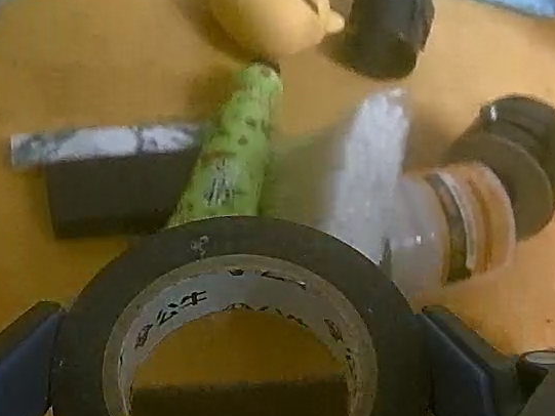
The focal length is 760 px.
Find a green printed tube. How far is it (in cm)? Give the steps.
Location: (234, 161)
Edge pixels: (204, 138), (268, 165)
Apparent span = √((268 − 204)² + (165 − 138)²) = 69 px
Actual span ≈ 2.7 cm
Distance from the camera = focal length × actual span ÷ apparent span = 760 × 2.7 ÷ 69 = 29.7 cm
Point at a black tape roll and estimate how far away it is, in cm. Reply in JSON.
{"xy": [388, 350], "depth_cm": 12.0}
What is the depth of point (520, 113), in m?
0.305
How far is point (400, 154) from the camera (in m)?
0.262
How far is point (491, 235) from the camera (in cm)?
27.0
